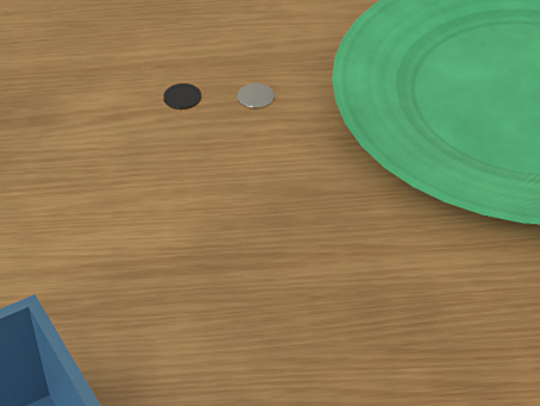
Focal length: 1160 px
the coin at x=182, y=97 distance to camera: 777 mm
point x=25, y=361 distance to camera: 578 mm
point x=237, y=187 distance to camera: 719 mm
